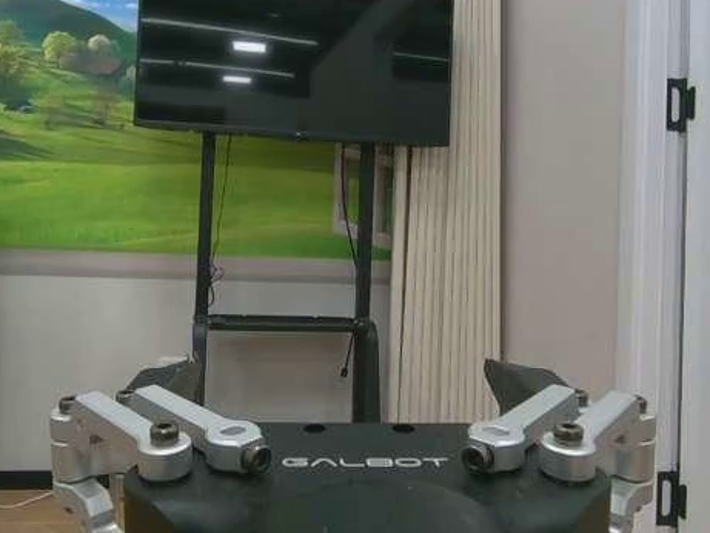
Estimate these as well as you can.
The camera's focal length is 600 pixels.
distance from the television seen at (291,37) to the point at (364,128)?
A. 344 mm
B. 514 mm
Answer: A.
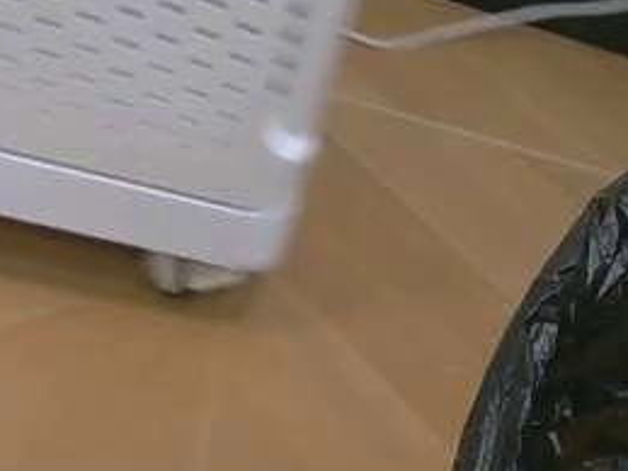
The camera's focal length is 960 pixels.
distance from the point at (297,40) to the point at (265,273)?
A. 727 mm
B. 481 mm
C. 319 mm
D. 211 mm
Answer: D.
